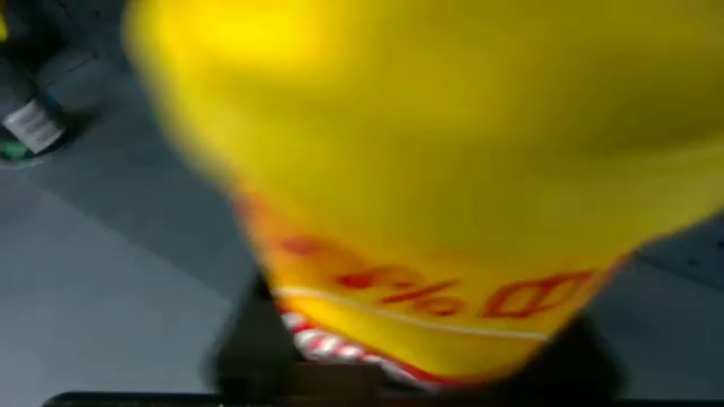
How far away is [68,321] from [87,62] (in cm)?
30.1

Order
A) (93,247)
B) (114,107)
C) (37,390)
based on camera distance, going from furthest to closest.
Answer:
1. (114,107)
2. (93,247)
3. (37,390)

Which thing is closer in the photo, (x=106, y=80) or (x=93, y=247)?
(x=93, y=247)

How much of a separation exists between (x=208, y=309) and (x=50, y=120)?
223 millimetres

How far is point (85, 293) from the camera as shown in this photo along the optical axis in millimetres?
247

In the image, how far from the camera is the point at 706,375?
8.44 inches

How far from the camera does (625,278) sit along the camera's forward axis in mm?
248

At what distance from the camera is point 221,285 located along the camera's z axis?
0.250 meters

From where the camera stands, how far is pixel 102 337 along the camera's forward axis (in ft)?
0.756

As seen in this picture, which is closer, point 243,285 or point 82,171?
point 243,285

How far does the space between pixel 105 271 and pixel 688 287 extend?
386 millimetres

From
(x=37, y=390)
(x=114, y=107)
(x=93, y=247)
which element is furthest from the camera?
(x=114, y=107)

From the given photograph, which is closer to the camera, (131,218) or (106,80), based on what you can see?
(131,218)

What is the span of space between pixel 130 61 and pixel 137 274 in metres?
0.260

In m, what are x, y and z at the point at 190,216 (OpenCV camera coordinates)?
(-0.131, 0.008, 0.284)

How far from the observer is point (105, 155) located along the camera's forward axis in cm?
32.2

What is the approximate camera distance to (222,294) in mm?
247

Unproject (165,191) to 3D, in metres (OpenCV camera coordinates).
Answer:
(-0.158, -0.011, 0.298)

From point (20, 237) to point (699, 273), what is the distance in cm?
46.6

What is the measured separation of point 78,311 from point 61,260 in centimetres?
4.6

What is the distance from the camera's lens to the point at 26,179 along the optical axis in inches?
12.06

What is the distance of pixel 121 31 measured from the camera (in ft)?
1.223

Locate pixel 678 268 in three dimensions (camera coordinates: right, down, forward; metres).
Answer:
(0.204, 0.040, 0.245)
